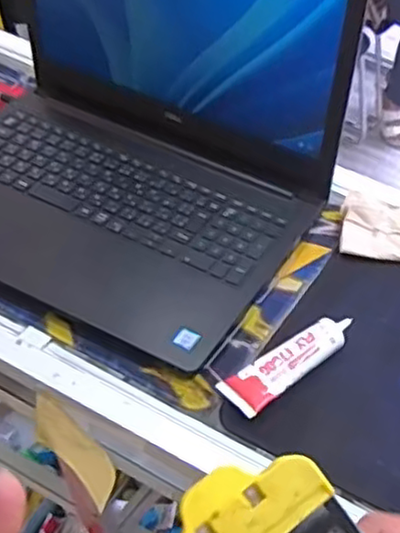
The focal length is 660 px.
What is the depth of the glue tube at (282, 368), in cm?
57.0
